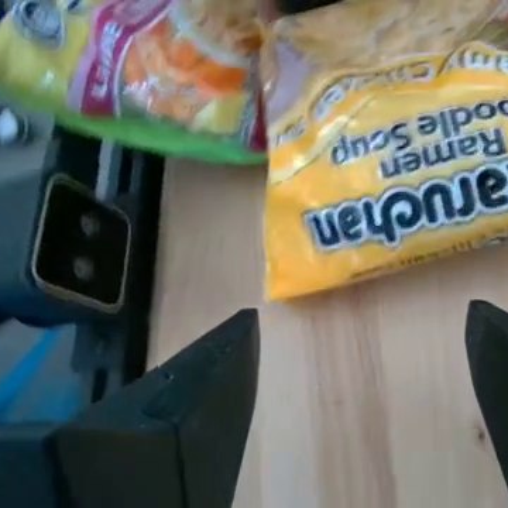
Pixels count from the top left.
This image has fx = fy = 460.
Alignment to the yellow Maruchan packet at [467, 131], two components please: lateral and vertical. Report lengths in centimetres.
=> right 3.8 cm and up 4.1 cm
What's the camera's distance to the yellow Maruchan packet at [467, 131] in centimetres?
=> 14.4 cm
